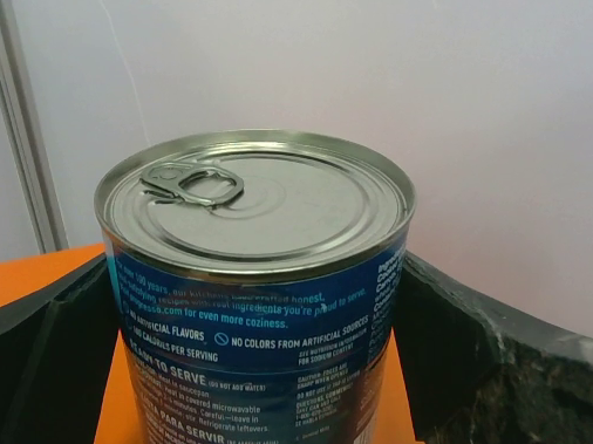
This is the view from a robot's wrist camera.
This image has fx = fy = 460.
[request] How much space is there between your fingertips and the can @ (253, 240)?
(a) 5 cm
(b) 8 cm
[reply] (a)
